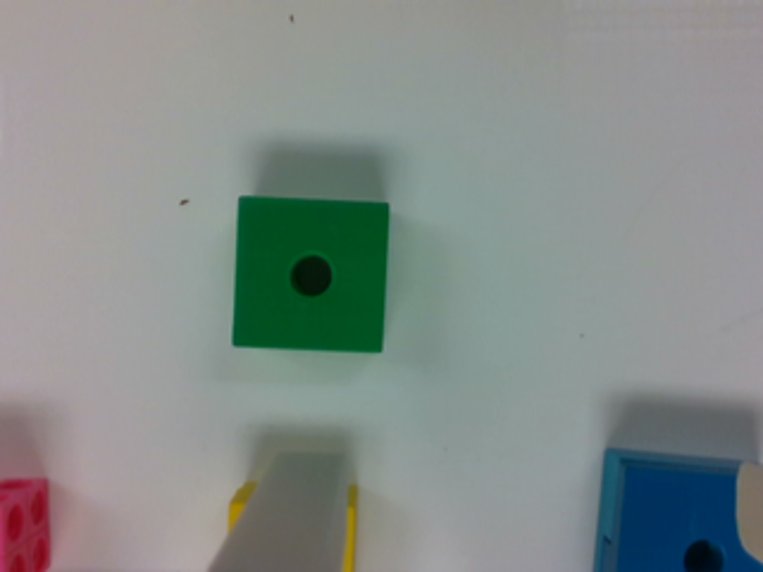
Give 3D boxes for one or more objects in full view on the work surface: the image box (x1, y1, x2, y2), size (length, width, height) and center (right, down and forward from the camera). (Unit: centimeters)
- green cube: [234, 195, 389, 353], [5.9, 5.9, 2.9], [-2.8, -0.5, 30.2] cm

